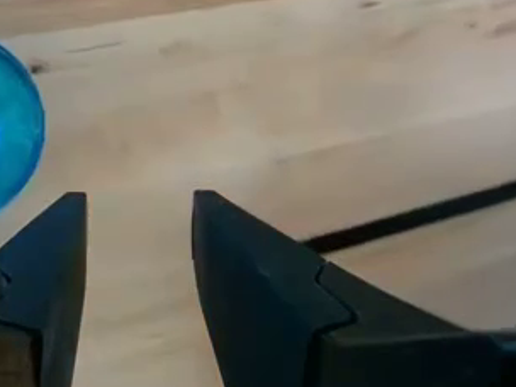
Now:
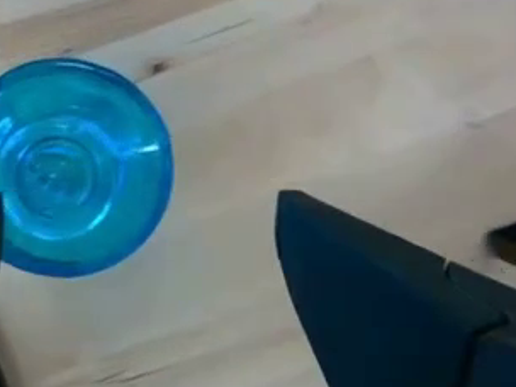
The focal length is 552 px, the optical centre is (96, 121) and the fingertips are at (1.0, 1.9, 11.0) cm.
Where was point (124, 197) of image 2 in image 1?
out of view
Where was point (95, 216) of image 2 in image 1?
out of view
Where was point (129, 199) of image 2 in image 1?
[1, 164]
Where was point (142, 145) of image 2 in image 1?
[20, 122]
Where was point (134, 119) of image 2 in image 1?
[18, 98]
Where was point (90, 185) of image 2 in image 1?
out of view
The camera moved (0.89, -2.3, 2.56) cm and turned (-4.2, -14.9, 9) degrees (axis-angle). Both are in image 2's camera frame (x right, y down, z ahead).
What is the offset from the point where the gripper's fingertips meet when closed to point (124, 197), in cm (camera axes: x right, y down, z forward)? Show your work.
Same point in image 1: out of view, so can't triangulate
Depth ≈ 16.6 cm
Right of the camera = (x − centre x) × depth / focal length = (124 − 96) × 16.6 / 552 = 0.8 cm
Down from the camera = (y − centre y) × depth / focal length = (197 − 121) × 16.6 / 552 = 2.3 cm
From the fingertips = (right, down, depth) − fingertips = (0.8, 2.3, 16.6) − (1.0, 1.9, 11.0) = (-0.2, 0.4, 5.6) cm
Between the fingers? no
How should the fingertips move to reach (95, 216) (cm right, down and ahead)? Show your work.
Same point in image 1: out of view, so can't triangulate
Depth ≈ 16.6 cm
Right of the camera = (x − centre x) × depth / focal length = (95 − 96) × 16.6 / 552 = 0.0 cm
Down from the camera = (y − centre y) × depth / focal length = (216 − 121) × 16.6 / 552 = 2.9 cm
From the fingertips = (right, down, depth) − fingertips = (0.0, 2.9, 16.6) − (1.0, 1.9, 11.0) = (-1.0, 1.0, 5.6) cm
Between the fingers? no
